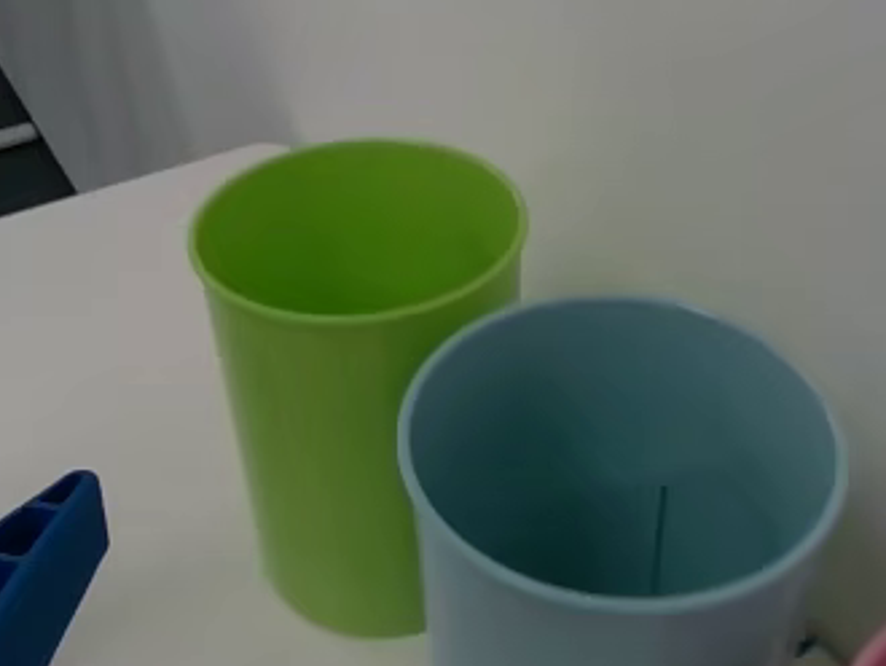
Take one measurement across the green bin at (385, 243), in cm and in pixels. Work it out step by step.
Actual span: about 24.6 cm
Opposite edges: (266, 570), (388, 142)
Span in the image = sqrt((388 - 266)^2 + (570 - 142)^2) = 445 px
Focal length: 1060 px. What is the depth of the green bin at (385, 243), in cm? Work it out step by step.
Depth = focal length * actual span / span in the image = 1060 * 24.6 / 445 = 58.6 cm
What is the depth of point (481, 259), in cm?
57.8
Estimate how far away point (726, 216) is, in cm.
54.5
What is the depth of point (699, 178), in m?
0.55
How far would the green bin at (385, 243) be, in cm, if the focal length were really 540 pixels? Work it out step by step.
Depth = focal length * actual span / span in the image = 540 * 24.6 / 445 = 29.9 cm
